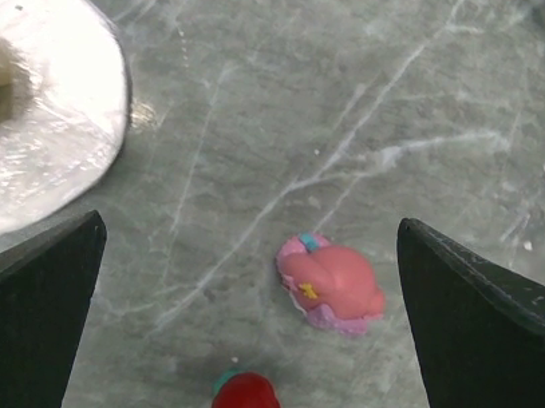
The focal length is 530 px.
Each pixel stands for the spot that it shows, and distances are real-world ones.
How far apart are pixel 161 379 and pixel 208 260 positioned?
6.8 centimetres

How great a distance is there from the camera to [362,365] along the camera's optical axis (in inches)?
12.70

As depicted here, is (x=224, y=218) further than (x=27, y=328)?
Yes

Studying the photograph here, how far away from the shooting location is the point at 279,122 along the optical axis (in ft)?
0.979

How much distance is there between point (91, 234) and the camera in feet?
0.468

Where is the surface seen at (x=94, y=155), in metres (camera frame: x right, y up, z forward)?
(-0.059, 0.016, 0.172)

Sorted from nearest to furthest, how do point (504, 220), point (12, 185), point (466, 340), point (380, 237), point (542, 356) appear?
point (542, 356) → point (466, 340) → point (12, 185) → point (380, 237) → point (504, 220)

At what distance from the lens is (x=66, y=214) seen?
26.6 cm

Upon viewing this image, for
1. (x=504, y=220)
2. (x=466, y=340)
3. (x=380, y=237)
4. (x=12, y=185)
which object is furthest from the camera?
(x=504, y=220)

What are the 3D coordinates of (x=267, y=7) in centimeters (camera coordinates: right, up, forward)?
(-0.3, 11.3, 29.2)

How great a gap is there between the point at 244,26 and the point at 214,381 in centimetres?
19.9

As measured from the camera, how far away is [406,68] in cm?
32.1

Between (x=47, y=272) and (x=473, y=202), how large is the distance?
0.289 meters

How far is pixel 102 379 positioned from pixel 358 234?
0.533 ft

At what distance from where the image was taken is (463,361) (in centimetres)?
10.0

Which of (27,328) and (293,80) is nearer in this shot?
(27,328)

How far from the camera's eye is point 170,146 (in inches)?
11.07

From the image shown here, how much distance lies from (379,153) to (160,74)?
5.43 inches

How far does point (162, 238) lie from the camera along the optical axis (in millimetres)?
283

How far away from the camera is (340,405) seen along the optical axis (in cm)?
32.0

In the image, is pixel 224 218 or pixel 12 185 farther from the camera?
pixel 224 218

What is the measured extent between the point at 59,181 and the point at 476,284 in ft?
0.428

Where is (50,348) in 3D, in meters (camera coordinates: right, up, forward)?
(-0.049, -0.032, 0.118)
